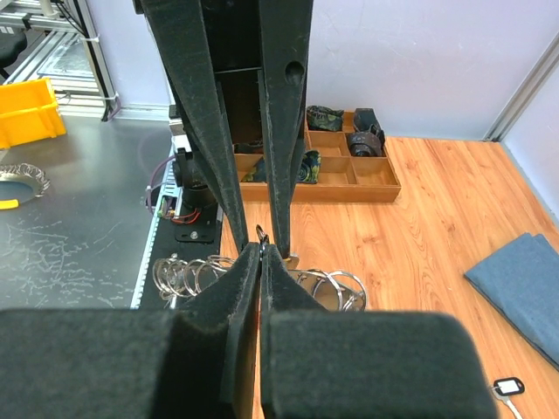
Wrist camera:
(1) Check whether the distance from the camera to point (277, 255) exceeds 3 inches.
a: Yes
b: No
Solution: a: Yes
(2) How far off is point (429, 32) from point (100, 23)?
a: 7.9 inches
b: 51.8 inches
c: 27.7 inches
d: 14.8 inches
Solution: c: 27.7 inches
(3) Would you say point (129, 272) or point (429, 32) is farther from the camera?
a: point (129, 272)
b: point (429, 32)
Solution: b: point (429, 32)
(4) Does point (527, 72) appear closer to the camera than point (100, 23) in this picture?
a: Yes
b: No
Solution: b: No
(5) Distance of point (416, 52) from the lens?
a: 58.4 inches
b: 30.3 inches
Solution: b: 30.3 inches
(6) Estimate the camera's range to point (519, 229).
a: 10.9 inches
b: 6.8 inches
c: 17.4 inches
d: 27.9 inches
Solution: d: 27.9 inches
